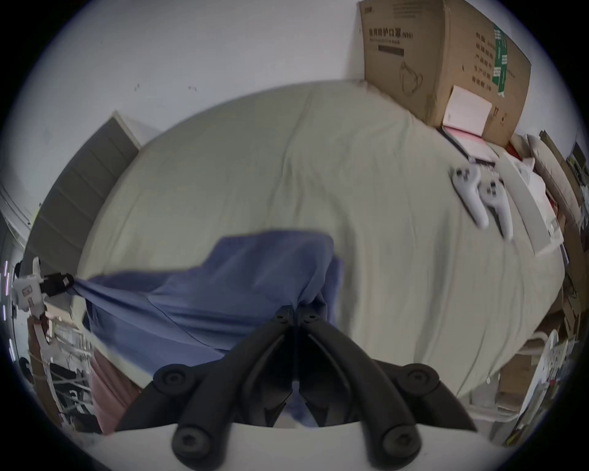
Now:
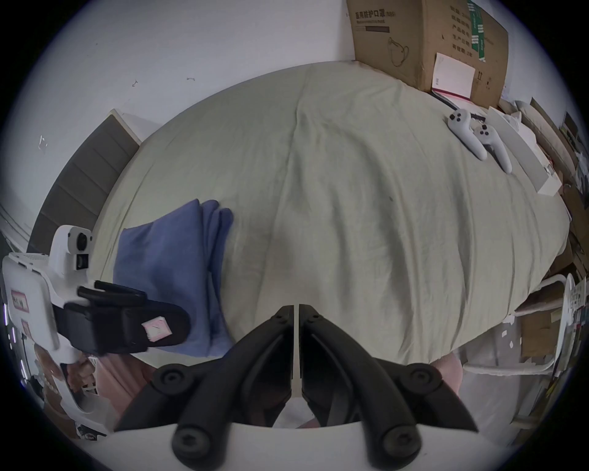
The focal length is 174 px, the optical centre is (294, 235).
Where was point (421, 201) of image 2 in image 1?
[391, 298]
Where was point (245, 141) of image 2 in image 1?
[229, 188]
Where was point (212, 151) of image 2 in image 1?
[196, 192]
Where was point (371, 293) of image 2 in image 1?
hidden
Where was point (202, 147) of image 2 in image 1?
[189, 181]
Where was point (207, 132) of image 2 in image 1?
[197, 162]
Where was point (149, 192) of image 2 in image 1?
[138, 220]
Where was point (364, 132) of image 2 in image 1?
[352, 196]
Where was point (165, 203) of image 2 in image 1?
[151, 242]
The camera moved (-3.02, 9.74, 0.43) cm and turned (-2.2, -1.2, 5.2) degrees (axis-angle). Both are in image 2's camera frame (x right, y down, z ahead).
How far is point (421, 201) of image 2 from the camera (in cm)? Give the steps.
Match in image 1: (391, 298)
Lens distortion: too large to triangulate
Depth ~ 17.2 cm
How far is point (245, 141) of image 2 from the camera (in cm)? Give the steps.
Match in image 1: (229, 188)
Lens distortion: too large to triangulate
Depth ~ 30.7 cm
